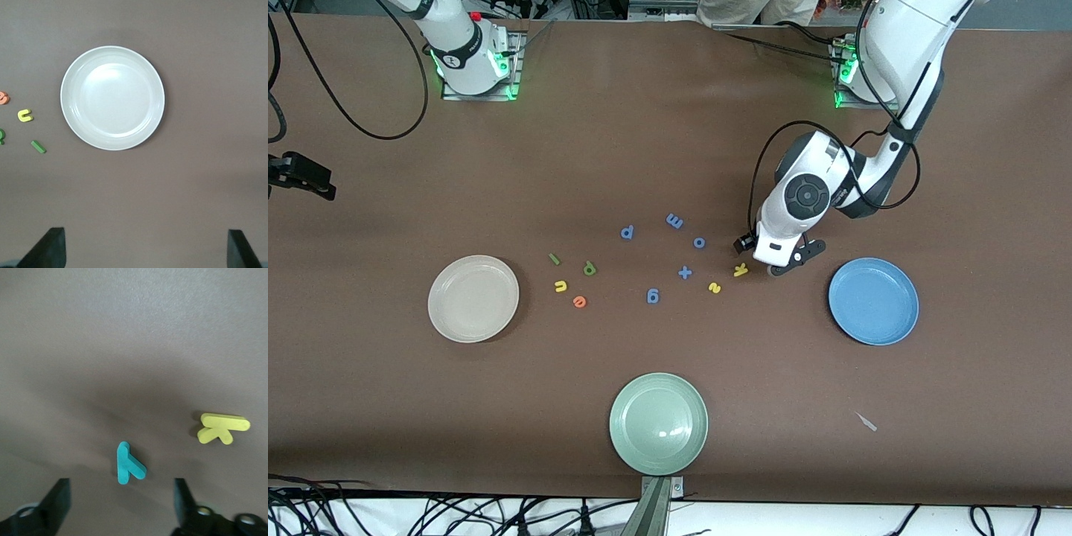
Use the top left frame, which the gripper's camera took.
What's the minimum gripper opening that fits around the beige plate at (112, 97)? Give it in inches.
7.9
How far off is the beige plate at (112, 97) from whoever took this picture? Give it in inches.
21.5
